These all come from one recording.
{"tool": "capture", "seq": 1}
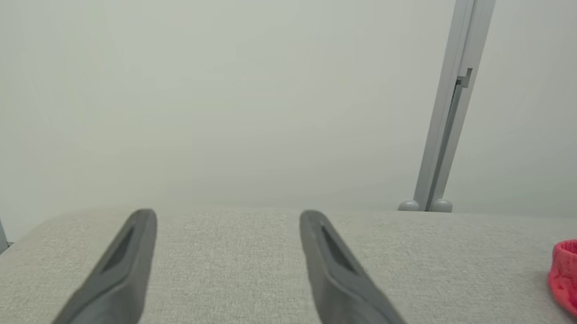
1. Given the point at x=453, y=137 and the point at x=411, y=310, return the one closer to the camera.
point at x=411, y=310
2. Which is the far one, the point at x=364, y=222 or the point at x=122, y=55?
point at x=122, y=55
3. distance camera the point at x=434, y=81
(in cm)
73.4
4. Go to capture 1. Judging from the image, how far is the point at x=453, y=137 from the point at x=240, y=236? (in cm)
53.5
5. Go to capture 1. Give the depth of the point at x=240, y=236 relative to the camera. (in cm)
42.2
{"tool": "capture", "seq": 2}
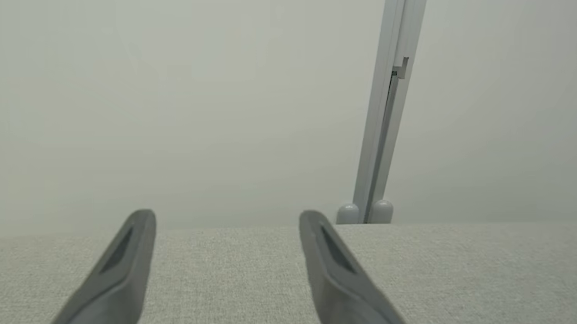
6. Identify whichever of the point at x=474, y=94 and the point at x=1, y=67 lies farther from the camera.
point at x=474, y=94
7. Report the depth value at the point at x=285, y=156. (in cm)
67.9
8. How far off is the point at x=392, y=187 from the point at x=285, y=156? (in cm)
22.2
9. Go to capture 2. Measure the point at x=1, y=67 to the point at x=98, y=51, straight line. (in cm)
16.0
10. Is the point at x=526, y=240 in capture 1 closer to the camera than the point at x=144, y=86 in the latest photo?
Yep.
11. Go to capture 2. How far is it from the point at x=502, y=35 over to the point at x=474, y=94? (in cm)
10.0
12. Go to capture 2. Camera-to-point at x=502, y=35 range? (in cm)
66.9
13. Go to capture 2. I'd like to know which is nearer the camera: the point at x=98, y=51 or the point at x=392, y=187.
point at x=98, y=51
